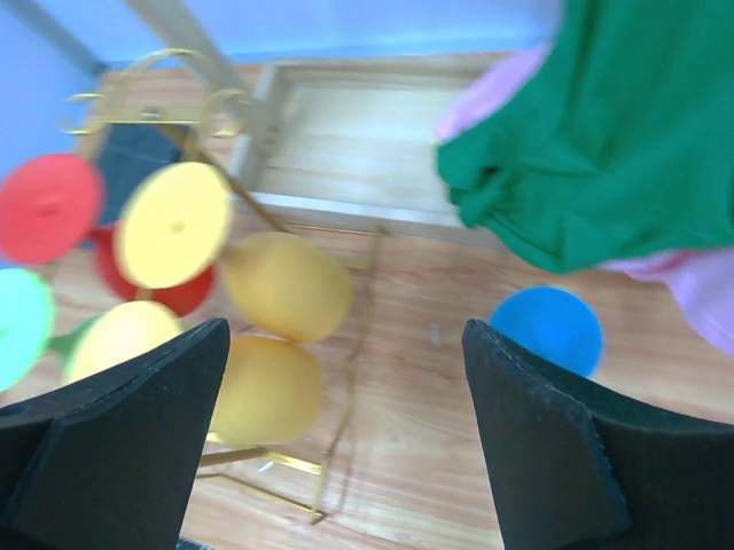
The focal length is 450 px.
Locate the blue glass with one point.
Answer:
[547, 329]

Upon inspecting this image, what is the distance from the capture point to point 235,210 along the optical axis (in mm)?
662

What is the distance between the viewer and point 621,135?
37.7cm

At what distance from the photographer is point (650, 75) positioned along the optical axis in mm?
307

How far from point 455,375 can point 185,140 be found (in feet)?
1.188

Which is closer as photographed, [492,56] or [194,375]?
[194,375]

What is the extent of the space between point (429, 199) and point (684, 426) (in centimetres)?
52.1

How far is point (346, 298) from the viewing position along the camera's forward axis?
0.367 m

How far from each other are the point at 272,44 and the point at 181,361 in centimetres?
77.5

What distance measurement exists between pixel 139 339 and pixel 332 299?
0.151 metres

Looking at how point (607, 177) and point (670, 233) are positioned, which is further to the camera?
point (607, 177)

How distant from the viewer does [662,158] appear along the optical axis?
0.913ft

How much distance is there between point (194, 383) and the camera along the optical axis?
120mm

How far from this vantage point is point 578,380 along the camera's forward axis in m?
0.092

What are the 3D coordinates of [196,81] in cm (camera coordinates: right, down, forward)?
(-29.1, -33.2, 77.3)

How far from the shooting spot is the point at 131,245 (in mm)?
251

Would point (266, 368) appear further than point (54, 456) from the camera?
Yes

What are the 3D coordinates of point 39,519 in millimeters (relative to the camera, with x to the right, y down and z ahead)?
(-48, 37, 66)
